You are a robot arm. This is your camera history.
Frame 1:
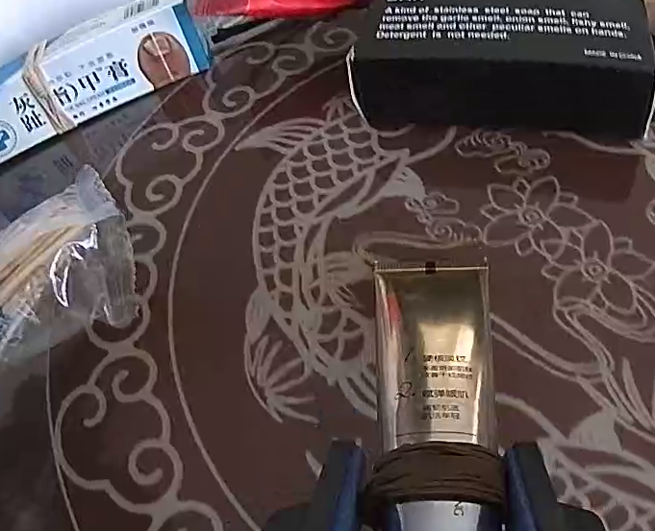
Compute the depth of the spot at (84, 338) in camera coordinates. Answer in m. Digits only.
0.196
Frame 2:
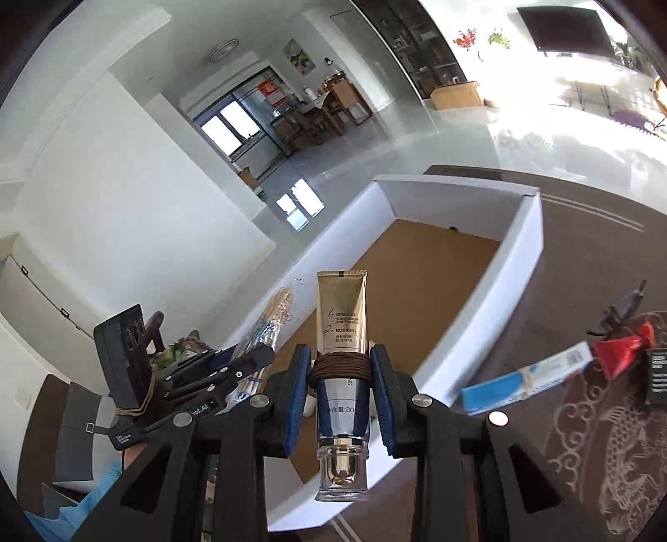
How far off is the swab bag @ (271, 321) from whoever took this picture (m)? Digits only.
0.254
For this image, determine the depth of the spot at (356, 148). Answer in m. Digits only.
2.887
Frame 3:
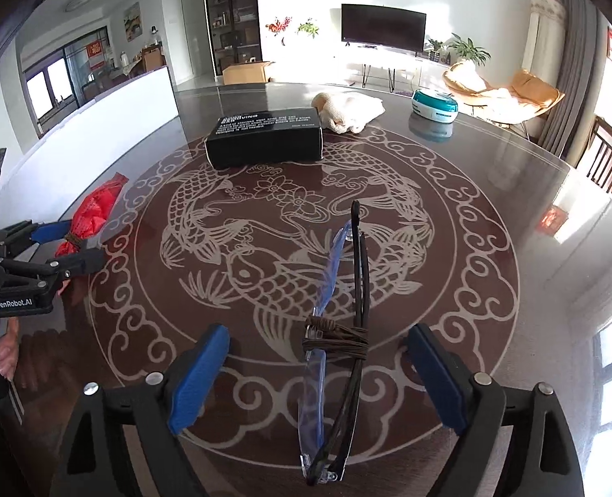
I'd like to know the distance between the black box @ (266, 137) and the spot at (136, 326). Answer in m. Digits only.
0.173
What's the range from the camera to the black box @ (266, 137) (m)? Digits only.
0.196
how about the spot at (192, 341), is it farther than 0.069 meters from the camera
Yes
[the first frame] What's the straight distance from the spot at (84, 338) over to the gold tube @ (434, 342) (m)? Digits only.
0.127
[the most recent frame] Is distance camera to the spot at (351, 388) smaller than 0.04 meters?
No
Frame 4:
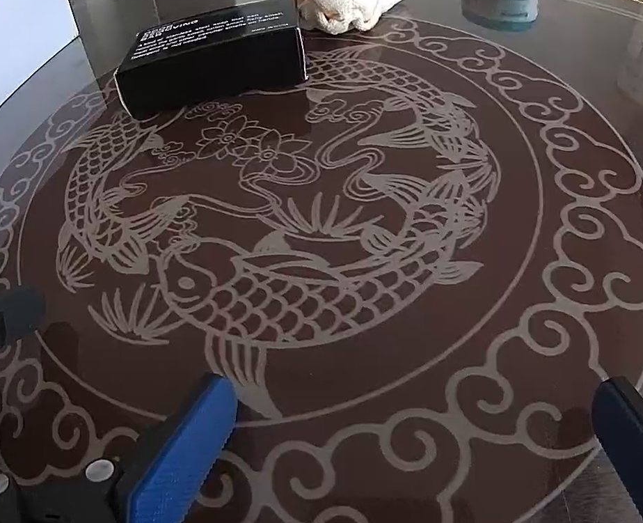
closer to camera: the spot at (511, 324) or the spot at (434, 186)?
spot at (511, 324)
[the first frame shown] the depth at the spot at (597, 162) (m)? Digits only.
0.183
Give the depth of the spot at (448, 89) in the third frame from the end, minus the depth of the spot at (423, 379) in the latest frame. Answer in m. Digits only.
1.765
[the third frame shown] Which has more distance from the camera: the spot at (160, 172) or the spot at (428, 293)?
spot at (160, 172)
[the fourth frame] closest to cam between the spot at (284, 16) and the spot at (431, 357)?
spot at (431, 357)
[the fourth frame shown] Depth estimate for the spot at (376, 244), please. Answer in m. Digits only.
0.147
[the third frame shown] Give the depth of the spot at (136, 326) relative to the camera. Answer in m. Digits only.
0.122
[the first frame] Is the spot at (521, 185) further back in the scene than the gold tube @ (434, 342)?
Yes
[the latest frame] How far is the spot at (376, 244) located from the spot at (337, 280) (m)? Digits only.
0.020
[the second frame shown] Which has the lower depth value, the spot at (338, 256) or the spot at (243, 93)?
spot at (338, 256)
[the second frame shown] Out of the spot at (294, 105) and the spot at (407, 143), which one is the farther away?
spot at (294, 105)
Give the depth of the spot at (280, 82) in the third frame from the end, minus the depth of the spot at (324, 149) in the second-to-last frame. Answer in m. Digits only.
3.625
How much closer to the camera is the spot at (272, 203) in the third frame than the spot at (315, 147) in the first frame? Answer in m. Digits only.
0.035
